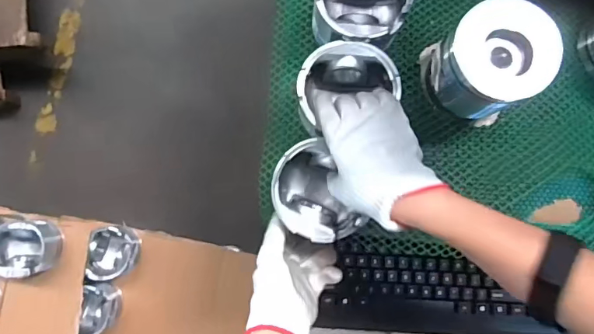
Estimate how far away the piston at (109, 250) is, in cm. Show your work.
Endpoints: (111, 224), (111, 281)
Real size ~ 12.7 cm
Size in pixels = 281 - 224 = 57 px
Focal length ~ 450 px
Distance = focal length * real size / size in pixels = 450 * 12.7 / 57 = 100.3 cm
